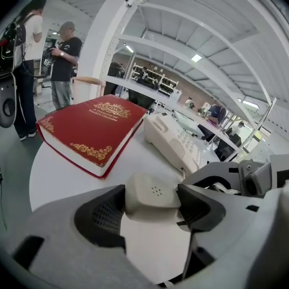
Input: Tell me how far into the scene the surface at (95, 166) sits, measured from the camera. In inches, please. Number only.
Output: 4.1
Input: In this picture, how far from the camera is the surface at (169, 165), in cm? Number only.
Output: 21.1
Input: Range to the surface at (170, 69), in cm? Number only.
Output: 94.0
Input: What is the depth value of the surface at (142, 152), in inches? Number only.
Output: 8.4
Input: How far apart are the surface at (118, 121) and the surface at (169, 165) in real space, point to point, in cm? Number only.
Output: 16.6
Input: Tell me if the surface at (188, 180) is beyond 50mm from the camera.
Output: yes
